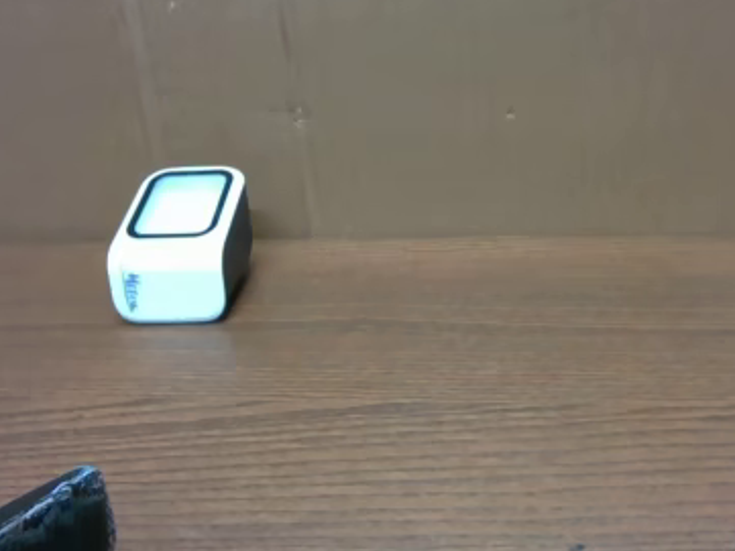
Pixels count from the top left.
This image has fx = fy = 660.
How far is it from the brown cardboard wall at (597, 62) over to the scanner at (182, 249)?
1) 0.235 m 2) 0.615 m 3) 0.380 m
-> 3
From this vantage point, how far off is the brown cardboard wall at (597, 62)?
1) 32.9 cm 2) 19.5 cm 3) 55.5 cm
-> 3
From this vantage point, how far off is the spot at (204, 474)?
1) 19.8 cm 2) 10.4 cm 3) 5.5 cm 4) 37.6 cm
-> 4
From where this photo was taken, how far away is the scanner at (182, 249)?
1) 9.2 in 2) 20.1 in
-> 2
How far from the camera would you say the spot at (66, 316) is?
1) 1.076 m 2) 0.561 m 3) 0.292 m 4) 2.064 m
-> 2
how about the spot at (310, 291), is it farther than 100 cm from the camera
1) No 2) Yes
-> 1
